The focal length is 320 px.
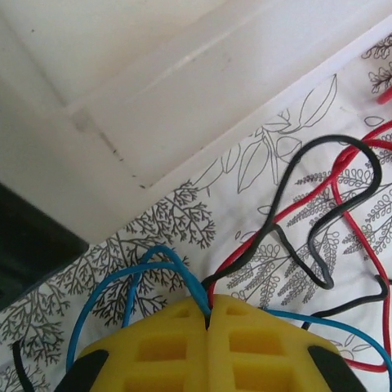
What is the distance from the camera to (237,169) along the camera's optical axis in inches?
3.92

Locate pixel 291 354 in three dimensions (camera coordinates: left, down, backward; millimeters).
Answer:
(-18, 31, -61)

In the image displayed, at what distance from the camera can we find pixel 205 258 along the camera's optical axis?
0.099 metres

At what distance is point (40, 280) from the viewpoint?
0.062 meters

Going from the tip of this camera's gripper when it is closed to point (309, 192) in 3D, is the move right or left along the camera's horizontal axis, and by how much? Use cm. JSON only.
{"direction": "right", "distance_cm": 3.3}

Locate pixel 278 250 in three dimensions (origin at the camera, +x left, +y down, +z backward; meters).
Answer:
(-0.026, 0.017, -0.102)

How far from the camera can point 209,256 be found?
9.9cm

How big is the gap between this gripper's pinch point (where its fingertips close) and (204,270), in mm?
13

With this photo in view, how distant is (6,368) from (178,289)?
0.178 ft

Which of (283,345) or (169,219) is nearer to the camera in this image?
(283,345)

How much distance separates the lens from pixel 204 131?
0.062m

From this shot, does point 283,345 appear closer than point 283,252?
Yes

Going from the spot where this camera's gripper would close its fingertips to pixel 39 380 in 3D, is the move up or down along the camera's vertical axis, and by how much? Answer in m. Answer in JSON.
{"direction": "down", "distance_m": 0.019}

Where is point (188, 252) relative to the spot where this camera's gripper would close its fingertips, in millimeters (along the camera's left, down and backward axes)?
(6, -17, -4)

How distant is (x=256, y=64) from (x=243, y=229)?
0.053m

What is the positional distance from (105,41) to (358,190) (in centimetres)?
9.2

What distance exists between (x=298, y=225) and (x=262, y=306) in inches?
1.12

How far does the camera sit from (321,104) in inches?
4.04

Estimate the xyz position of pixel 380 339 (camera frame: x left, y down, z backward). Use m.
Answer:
(-0.063, 0.049, -0.107)

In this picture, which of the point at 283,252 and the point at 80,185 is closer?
the point at 80,185

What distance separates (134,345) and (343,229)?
0.247ft

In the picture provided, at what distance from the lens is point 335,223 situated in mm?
104

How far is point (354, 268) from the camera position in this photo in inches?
4.14

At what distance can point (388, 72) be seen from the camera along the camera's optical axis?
10.5 centimetres

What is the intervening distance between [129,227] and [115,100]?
0.170 ft
